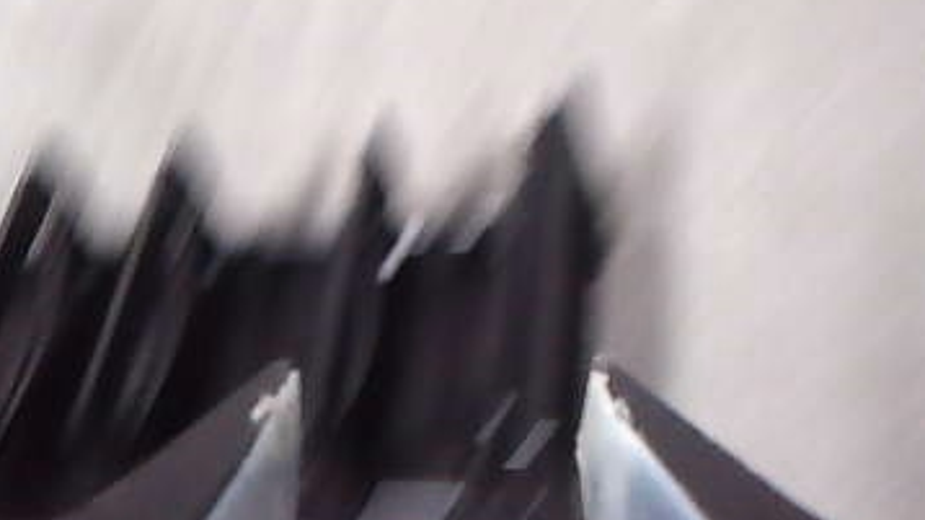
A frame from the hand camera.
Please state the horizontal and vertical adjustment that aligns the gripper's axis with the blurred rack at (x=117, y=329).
Move 10.0 centimeters left and 10.3 centimeters down.

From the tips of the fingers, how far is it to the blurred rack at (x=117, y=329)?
It's 25.5 centimeters.

